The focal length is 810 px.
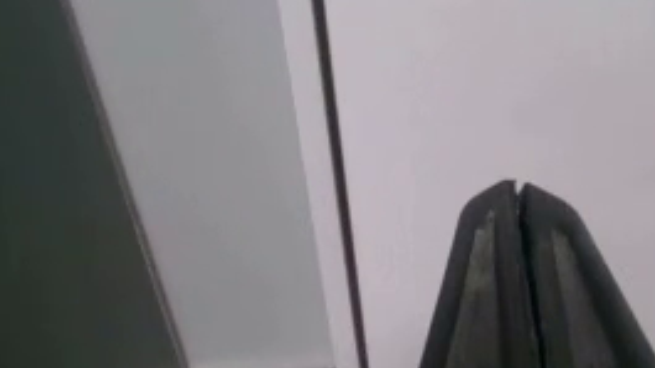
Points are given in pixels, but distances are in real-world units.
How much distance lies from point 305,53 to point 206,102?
33.6 cm

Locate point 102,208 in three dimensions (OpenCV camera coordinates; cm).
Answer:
(-14.4, 1.7, 57.1)

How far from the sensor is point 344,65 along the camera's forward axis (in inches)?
9.80

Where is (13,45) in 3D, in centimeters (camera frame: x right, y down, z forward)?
(-16.0, -7.0, 46.7)

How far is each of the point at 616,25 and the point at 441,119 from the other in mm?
59

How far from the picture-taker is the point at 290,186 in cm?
61.5

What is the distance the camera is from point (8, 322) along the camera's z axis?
44.1 cm

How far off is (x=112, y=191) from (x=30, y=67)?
12.4 cm

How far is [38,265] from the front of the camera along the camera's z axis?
0.48 m

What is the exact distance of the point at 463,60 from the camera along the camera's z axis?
24.6 centimetres

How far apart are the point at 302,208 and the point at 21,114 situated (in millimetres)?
216

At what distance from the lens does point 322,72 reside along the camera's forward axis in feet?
0.82

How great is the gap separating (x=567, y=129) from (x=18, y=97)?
313mm

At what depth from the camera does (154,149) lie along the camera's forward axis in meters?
0.60

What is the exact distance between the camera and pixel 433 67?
0.25 m

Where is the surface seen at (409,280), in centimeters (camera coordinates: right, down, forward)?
(3.0, 3.5, 29.8)

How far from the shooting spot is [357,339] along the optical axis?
31.5 cm
